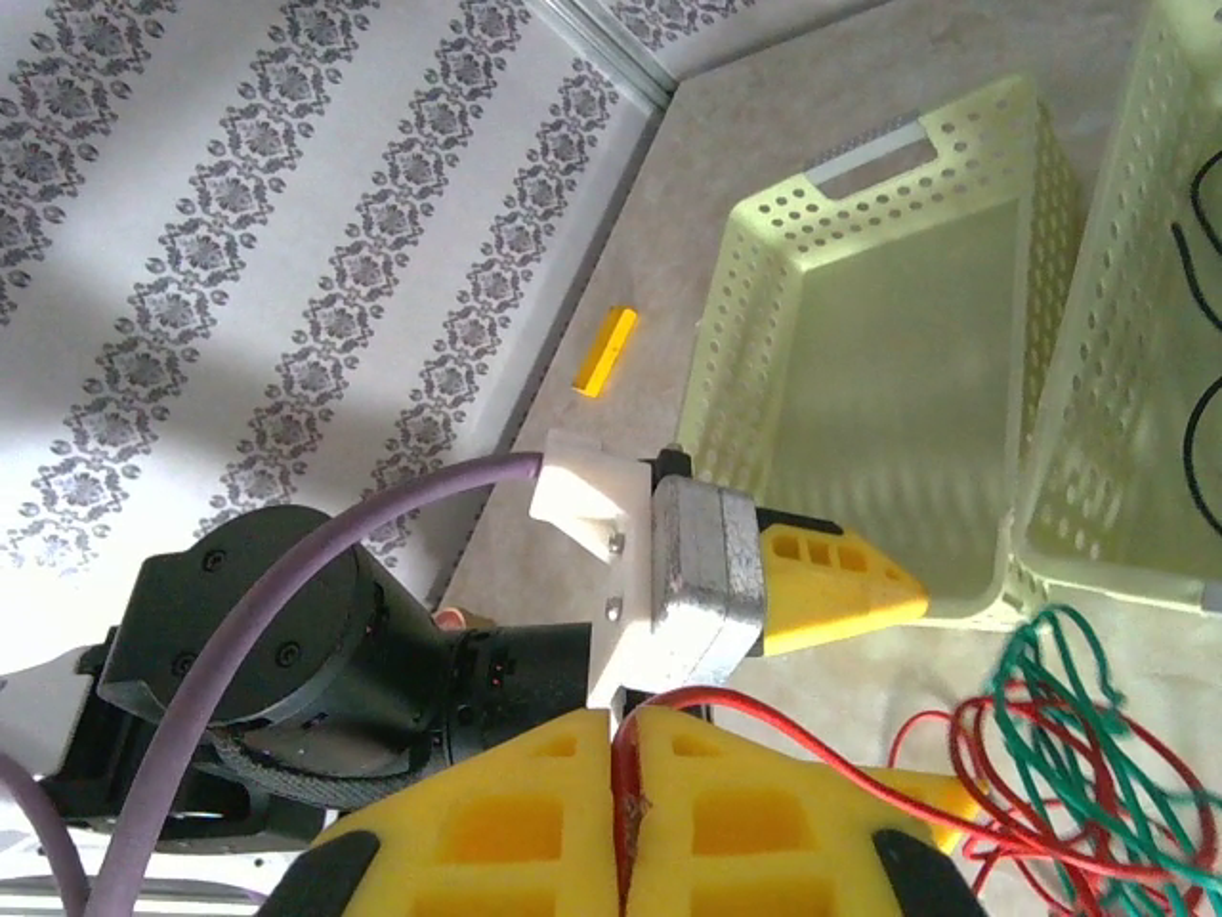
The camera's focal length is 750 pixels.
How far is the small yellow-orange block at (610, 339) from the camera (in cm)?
72.0
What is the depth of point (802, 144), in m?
0.635
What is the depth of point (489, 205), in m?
0.820
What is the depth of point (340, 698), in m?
0.186
